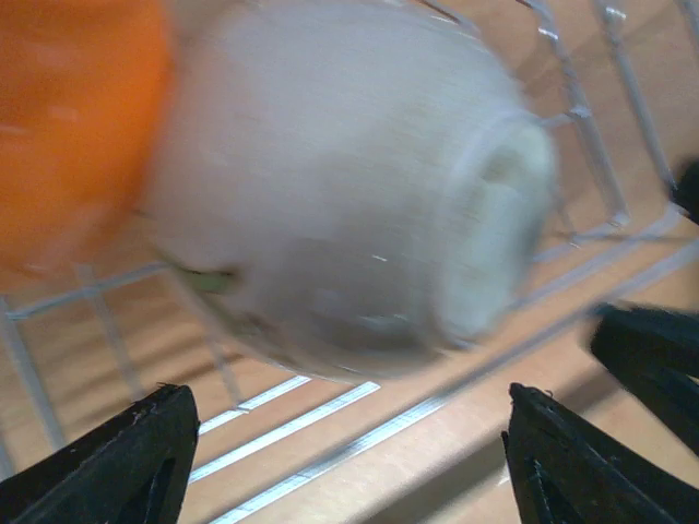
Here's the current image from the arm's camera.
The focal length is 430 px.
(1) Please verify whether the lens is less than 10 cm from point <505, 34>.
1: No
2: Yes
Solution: 1: No
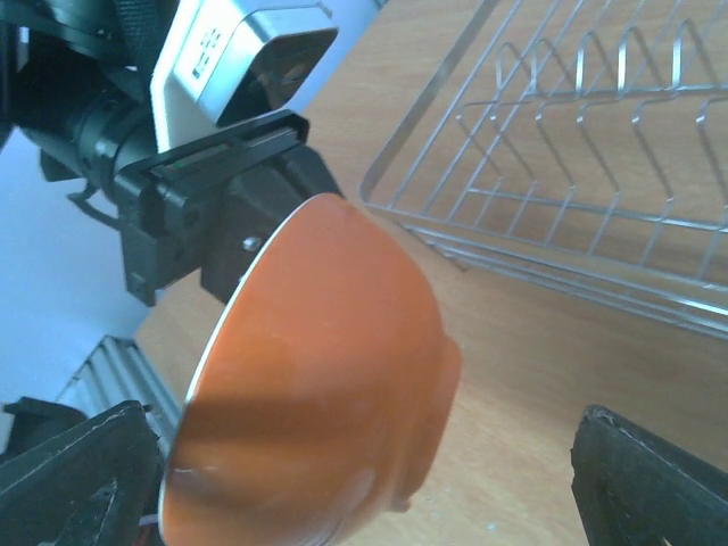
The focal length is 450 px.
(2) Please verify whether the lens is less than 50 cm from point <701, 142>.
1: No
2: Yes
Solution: 2: Yes
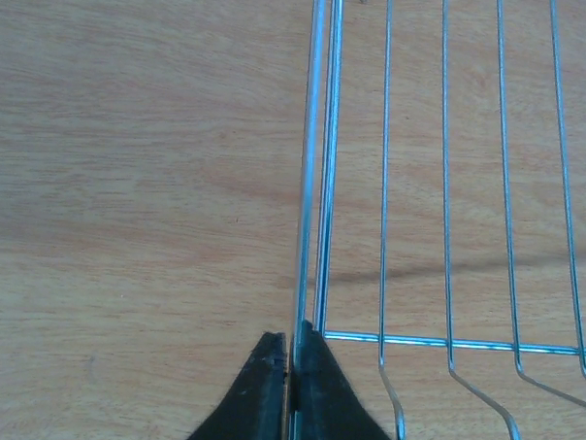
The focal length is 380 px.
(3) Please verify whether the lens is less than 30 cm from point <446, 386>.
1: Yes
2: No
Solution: 1: Yes
